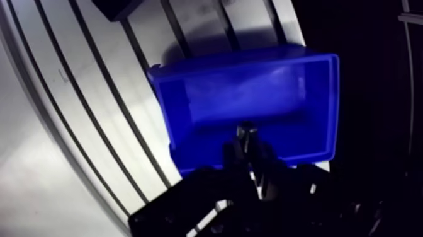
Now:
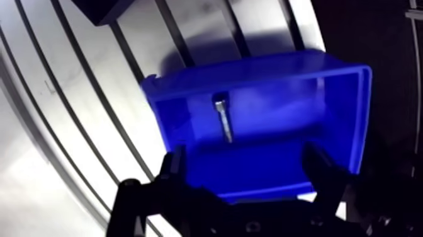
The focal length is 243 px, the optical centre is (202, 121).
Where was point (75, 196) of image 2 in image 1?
[81, 178]
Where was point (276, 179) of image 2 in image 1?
hidden
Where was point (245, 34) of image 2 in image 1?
[236, 31]
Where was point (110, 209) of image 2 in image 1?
[113, 191]
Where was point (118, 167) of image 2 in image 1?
[122, 149]
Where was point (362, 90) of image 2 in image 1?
[332, 74]
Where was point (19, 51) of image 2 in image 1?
[35, 43]
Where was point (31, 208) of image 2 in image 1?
[36, 194]
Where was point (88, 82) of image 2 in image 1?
[99, 72]
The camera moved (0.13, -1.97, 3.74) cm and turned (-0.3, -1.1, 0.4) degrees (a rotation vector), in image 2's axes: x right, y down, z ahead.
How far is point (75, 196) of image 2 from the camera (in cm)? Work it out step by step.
In image 1: (81, 178)
Lens distortion: too large to triangulate
Depth: about 30.5 cm
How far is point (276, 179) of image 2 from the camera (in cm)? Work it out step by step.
In image 1: hidden, so can't triangulate
Depth: about 19.5 cm
